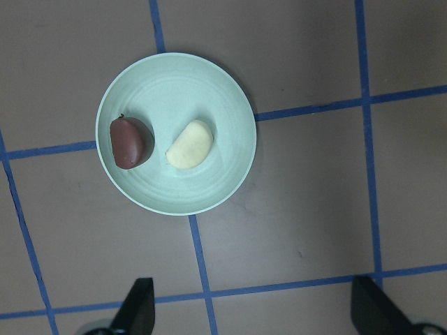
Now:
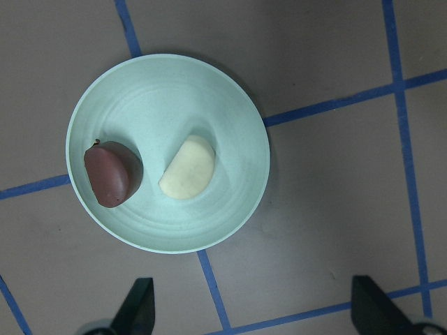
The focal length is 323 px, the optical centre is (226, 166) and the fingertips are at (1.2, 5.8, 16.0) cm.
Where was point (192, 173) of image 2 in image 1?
[193, 148]
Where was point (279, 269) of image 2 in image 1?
[256, 242]
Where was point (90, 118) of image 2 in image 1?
[118, 97]
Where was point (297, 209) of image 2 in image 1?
[275, 192]
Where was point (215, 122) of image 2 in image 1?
[216, 112]
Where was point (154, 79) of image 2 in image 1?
[173, 73]
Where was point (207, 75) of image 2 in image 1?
[214, 73]
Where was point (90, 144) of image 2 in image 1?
[116, 117]
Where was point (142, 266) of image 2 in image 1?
[142, 226]
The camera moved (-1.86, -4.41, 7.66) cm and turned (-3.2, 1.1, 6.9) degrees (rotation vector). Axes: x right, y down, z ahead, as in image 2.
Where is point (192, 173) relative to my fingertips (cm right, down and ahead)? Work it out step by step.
Match in image 1: (193, 148)
Lens distortion: small
With the camera's turn undone = (193, 148) rotated by (3.2, -1.1, -6.9) degrees = (184, 134)
Shift in y = 134 − 173 = -39 px
Pixels from centre = 134 − 166 = -32 px
Depth = (focal length × move down − pixels from centre × move ahead) ÷ shift = (323 × (-4.41) − (-32) × 7.66) ÷ (-39) = (-1424.43 − (-245.12)) ÷ (-39) = -1179.31 ÷ (-39) = 30.2 cm
Right of the camera = (x − centre x) × depth ÷ focal length = (192 − 226) × 30.2 ÷ 323 = -3.2 cm
Down from the camera = (y − centre y) × depth ÷ focal length = (173 − 166) × 30.2 ÷ 323 = 0.7 cm
From the fingertips = (right, down, depth) − fingertips = (-3.2, 0.7, 30.2) − (1.2, 5.8, 16.0) = (-4.4, -5.1, 14.2) cm
Between the fingers? no
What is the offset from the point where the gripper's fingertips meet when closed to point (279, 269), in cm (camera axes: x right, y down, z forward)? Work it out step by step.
Match in image 1: (256, 242)
Lens distortion: small
With the camera's turn undone = (256, 242) rotated by (3.2, -1.1, -6.9) degrees = (257, 219)
Shift in y = 219 − 269 = -50 px
Pixels from centre = 219 − 166 = 53 px
Depth = (focal length × move down − pixels from centre × move ahead) ÷ shift = (323 × (-4.41) − 53 × 7.66) ÷ (-50) = (-1424.43 − 405.98) ÷ (-50) = -1830.41 ÷ (-50) = 36.6 cm
Right of the camera = (x − centre x) × depth ÷ focal length = (279 − 226) × 36.6 ÷ 323 = 6.0 cm
Down from the camera = (y − centre y) × depth ÷ focal length = (269 − 166) × 36.6 ÷ 323 = 11.7 cm
From the fingertips = (right, down, depth) − fingertips = (6.0, 11.7, 36.6) − (1.2, 5.8, 16.0) = (4.8, 5.9, 20.6) cm
Between the fingers? no
